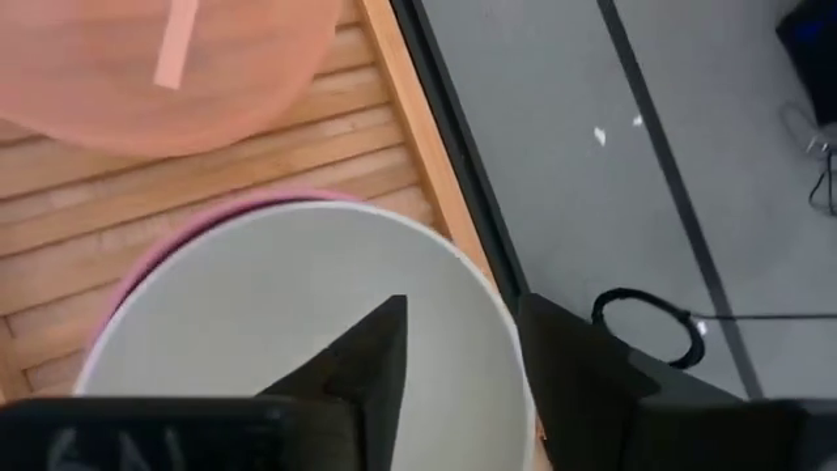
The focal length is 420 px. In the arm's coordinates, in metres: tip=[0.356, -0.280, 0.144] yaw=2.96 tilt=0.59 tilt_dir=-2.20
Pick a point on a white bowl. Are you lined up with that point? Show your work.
White bowl: at (266, 287)
Going straight down, the gripper lands at: (369, 310)
Error right in the picture ≈ -0.054 m
Error up in the picture ≈ 0.010 m
Picture right, in the arm's axes = (cos(yaw), sin(yaw)) = (cos(2.96), sin(2.96)) = (-0.984, 0.181)
Picture up, in the arm's axes = (-sin(yaw), cos(yaw)) = (-0.181, -0.984)
Move = error right × picture right + error up × picture up = -0.054 × (-0.984, 0.181) + 0.010 × (-0.181, -0.984) = (0.051, -0.020) m
New position = tip + move = (0.356, -0.280) + (0.051, -0.020) = (0.407, -0.300) m
Distance to move = √(0.051² + (-0.020)²) = 0.055 m
Lined up (within 0.02 m)? 0.055 ≥ 0.02, so no
